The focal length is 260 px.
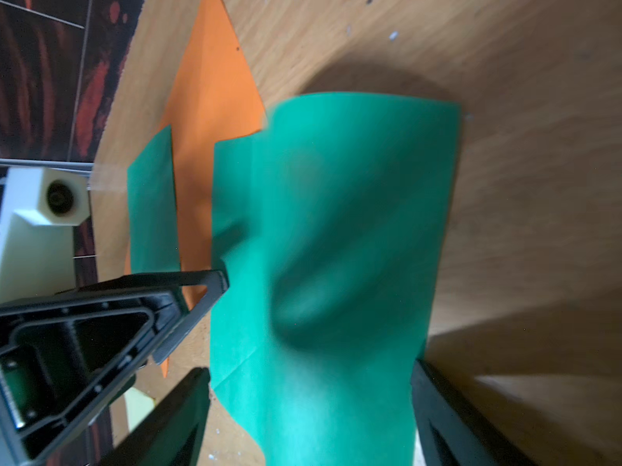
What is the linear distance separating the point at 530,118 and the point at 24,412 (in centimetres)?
20.5

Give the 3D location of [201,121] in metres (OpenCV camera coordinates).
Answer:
(-0.088, -0.083, 0.207)

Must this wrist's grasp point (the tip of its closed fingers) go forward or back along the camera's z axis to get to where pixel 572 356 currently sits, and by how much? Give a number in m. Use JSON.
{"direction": "back", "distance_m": 0.024}

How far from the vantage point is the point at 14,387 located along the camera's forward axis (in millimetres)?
103

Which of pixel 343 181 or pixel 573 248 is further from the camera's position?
pixel 343 181

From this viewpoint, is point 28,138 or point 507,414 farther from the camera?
point 28,138

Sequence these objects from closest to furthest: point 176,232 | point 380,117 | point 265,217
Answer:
point 380,117
point 265,217
point 176,232

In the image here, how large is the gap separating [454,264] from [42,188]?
208mm

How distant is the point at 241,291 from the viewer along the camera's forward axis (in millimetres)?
177

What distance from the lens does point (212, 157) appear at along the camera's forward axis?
197 millimetres

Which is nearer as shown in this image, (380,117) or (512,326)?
(512,326)

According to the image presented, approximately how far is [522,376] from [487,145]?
0.213 feet

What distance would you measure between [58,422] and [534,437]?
17.4 centimetres

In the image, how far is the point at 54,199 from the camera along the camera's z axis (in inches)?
5.94

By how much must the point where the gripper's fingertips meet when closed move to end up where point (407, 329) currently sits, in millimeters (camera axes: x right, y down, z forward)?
(38, -17, 3)

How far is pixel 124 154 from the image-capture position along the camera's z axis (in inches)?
15.39

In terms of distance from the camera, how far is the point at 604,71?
0.214 feet

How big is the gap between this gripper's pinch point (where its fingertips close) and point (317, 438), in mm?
56

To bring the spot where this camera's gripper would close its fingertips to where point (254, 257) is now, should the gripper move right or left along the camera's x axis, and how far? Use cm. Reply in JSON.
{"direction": "left", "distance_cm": 3.4}

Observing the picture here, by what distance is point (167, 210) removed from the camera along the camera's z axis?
0.268m

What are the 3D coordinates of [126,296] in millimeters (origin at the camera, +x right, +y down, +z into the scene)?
(-85, 27, 118)

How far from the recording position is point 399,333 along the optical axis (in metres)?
0.100

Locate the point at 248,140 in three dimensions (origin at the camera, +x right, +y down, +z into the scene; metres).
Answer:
(-0.039, -0.054, 0.162)

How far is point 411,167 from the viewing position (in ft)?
0.309

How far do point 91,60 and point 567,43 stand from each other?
595mm

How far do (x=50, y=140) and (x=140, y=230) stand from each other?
1.535 ft

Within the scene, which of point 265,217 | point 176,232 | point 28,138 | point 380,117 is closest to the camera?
point 380,117
